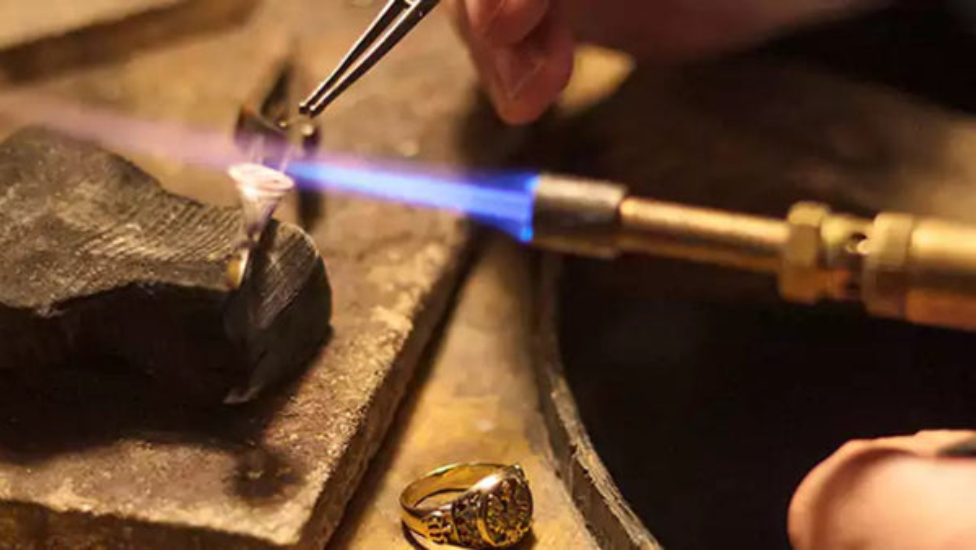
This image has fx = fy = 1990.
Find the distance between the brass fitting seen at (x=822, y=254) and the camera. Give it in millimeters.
Approximately 329 mm.
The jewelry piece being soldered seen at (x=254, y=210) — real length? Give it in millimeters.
It's about 24 mm long.
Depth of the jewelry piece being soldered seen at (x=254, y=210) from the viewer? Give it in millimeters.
Approximately 374 mm.
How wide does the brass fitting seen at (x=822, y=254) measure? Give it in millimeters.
Maybe 16 mm.
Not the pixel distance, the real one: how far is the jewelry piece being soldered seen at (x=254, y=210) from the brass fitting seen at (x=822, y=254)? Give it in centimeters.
The distance is about 10.9 cm.
